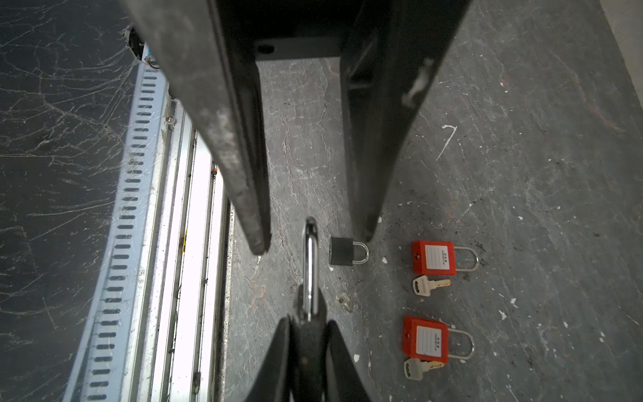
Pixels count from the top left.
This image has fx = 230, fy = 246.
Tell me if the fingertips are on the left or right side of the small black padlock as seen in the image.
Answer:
left
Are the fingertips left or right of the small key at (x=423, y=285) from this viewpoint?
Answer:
left
